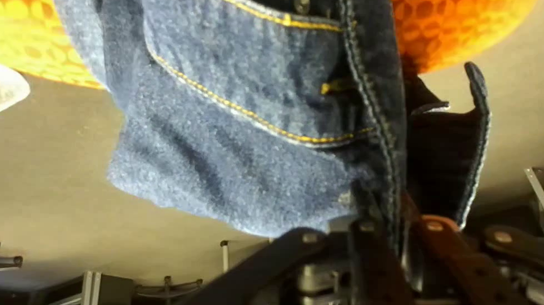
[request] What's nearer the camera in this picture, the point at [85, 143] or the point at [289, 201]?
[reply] point at [289, 201]
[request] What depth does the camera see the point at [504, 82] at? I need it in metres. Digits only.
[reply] 2.01
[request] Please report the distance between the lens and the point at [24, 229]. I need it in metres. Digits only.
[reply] 3.21
